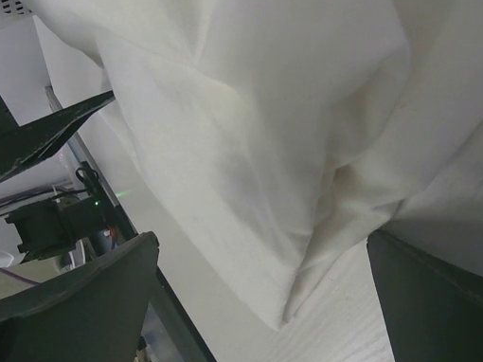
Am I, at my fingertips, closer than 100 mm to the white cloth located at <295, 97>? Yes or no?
Yes
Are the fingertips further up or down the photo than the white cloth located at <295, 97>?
Down
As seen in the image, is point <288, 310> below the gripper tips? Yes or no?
Yes
